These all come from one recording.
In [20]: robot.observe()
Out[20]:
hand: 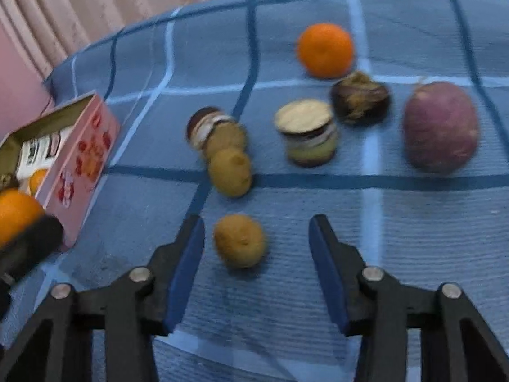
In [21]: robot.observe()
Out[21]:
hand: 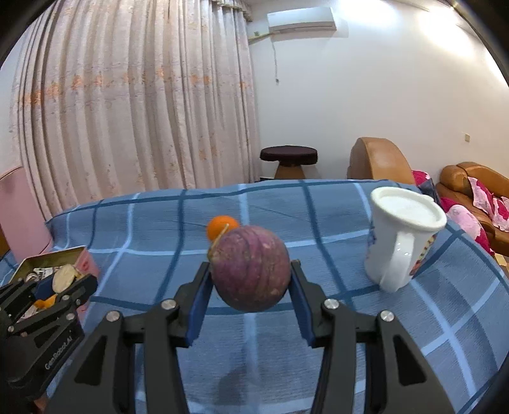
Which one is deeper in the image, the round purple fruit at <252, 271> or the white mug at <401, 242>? The white mug
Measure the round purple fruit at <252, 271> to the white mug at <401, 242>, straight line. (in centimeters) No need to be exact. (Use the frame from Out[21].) 14 cm
